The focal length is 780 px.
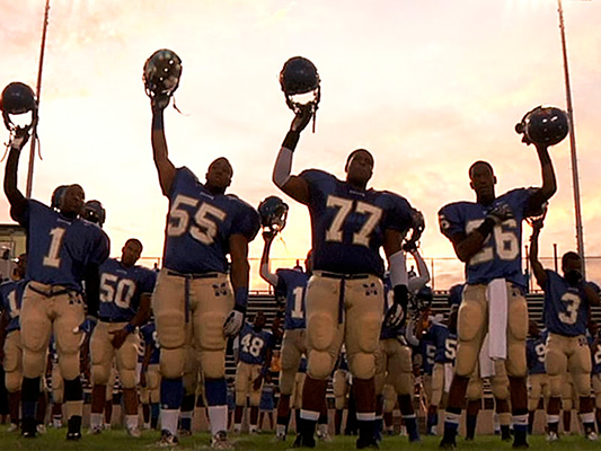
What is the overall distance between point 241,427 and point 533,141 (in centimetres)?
811

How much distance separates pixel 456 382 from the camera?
623 cm

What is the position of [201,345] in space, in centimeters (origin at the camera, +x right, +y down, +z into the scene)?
(-73, 88, 570)

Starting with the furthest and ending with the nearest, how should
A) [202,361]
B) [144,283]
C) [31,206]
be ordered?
[144,283] > [31,206] > [202,361]

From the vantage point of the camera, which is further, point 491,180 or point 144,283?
point 144,283

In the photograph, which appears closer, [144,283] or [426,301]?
[144,283]

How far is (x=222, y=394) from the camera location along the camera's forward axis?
572 cm

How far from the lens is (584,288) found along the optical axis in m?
9.03

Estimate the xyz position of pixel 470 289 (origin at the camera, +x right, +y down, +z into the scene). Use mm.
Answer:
(1380, 517, 6314)

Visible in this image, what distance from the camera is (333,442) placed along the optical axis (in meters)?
7.47

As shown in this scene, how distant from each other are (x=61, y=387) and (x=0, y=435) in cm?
347

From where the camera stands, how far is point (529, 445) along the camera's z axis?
664cm

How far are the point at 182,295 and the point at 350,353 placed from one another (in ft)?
4.28

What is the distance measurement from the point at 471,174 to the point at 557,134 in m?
0.78

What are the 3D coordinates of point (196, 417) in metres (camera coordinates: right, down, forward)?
(-1.67, 3.10, 12.52)

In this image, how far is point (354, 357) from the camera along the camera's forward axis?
5665mm

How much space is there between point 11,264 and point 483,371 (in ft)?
81.1

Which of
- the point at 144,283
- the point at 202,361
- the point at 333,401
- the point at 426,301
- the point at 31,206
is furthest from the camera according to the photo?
the point at 333,401

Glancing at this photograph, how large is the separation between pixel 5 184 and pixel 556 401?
6544 millimetres

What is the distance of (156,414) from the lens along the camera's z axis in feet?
35.2

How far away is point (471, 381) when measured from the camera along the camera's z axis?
7.80 metres

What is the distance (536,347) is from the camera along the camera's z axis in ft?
40.4

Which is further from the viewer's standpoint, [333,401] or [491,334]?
[333,401]
